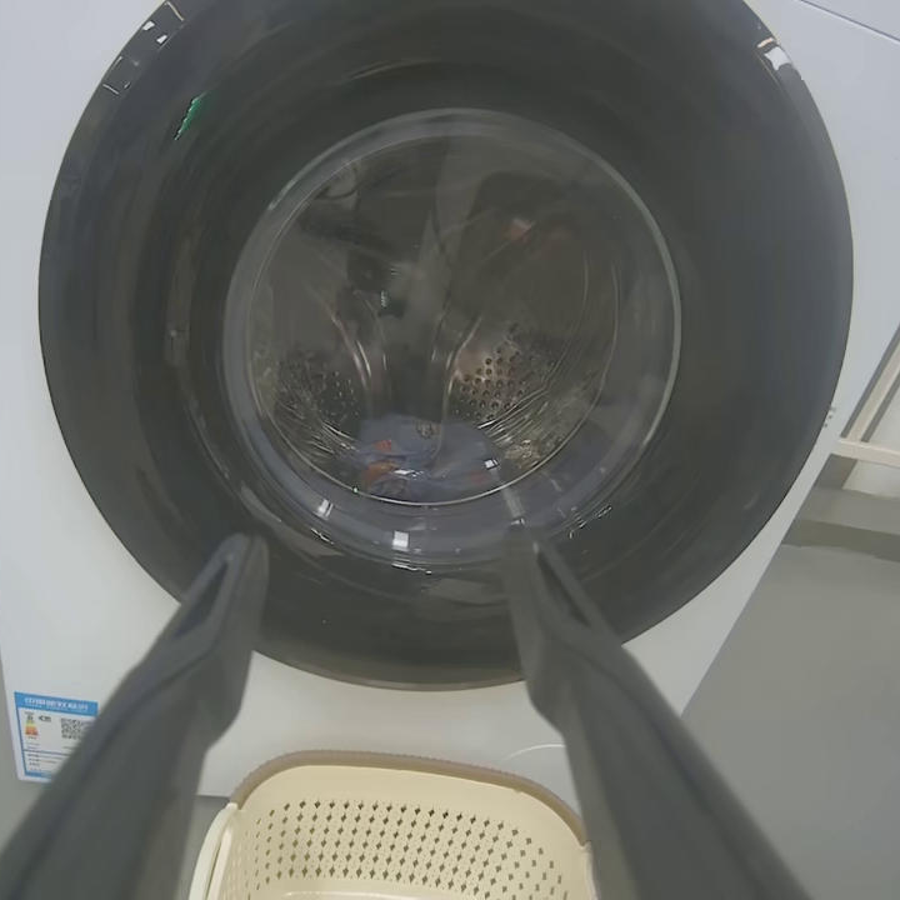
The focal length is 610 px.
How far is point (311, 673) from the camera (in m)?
0.463
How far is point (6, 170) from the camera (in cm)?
32.8
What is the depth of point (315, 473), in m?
0.457
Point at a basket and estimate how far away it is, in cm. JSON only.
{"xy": [401, 825], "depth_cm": 53.5}
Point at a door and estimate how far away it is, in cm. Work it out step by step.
Position in the image: (753, 314)
Opposite edges: (41, 344), (844, 344)
Apparent span = 844 − 41 = 803 px
Actual span ≈ 47.3 cm
Depth = focal length × actual span / apparent span = 610 × 47.3 / 803 = 35.9 cm
